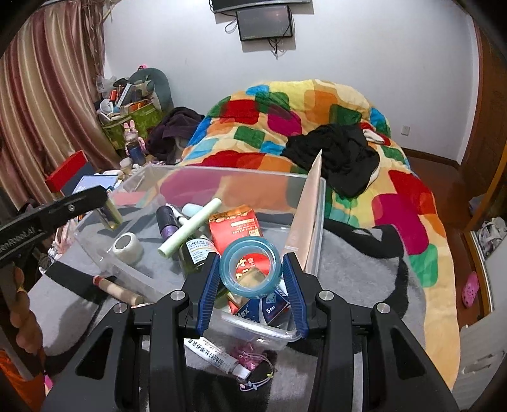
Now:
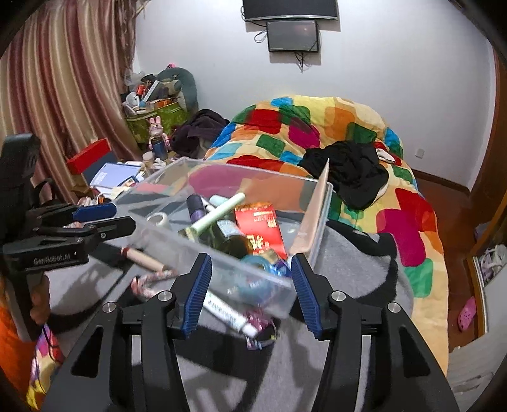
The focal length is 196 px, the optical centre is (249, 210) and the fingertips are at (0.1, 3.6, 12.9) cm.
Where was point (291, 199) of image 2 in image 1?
[276, 197]
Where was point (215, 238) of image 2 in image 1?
[185, 262]
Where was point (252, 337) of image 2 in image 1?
[244, 378]
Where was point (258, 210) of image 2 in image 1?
[237, 220]
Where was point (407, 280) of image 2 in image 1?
[417, 279]
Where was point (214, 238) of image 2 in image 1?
[184, 261]
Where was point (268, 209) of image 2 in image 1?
[248, 217]
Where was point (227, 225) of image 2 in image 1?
[198, 246]
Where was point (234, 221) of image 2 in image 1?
[208, 235]
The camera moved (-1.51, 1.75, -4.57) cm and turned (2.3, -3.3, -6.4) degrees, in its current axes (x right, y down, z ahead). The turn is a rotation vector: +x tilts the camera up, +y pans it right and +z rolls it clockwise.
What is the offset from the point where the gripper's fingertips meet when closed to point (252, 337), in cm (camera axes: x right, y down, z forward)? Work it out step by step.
In image 1: (244, 378)
Lens distortion: too large to triangulate
Estimated depth ≈ 15.0 cm
Right of the camera ≈ 0.3 cm
Down from the camera ≈ 11.4 cm
Offset = (right, down, depth) - fingertips = (0.3, 11.4, 15.0) - (0.1, 3.6, 12.9) = (0.2, 7.8, 2.1) cm
Between the fingers? no
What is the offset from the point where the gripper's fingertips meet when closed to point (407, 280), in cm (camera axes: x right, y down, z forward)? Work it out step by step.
In image 1: (417, 279)
Lens distortion: too large to triangulate
Estimated depth ≈ 17.6 cm
Right of the camera ≈ 20.0 cm
Down from the camera ≈ 8.9 cm
Offset = (right, down, depth) - fingertips = (20.0, 8.9, 17.6) - (0.1, 3.6, 12.9) = (19.9, 5.3, 4.7) cm
Between the fingers? no
